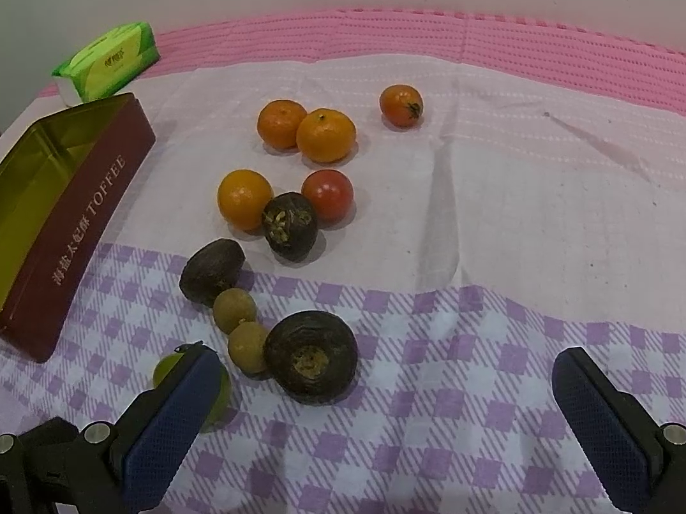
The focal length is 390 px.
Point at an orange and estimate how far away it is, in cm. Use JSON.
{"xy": [325, 131], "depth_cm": 24.9}
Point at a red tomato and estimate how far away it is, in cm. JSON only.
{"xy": [328, 189], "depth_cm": 21.9}
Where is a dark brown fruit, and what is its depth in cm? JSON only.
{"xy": [311, 350], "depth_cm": 16.0}
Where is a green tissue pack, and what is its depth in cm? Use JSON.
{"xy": [104, 66], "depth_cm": 36.3}
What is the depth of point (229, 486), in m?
0.141
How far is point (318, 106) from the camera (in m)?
0.314
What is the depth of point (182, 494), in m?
0.136
